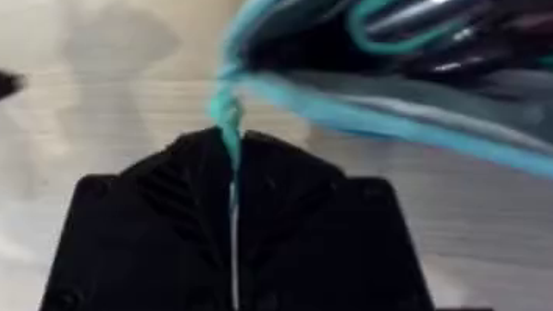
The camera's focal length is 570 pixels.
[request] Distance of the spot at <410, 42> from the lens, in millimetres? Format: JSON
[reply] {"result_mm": 214}
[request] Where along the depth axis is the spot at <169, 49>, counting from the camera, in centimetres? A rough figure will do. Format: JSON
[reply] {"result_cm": 31}
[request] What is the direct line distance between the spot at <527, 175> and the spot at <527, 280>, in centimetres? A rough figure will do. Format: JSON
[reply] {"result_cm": 4}
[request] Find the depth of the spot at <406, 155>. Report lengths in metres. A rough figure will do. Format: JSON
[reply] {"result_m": 0.26}
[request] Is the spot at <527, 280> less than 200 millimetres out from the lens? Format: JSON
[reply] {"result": false}
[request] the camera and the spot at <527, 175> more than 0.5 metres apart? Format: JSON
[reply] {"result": false}
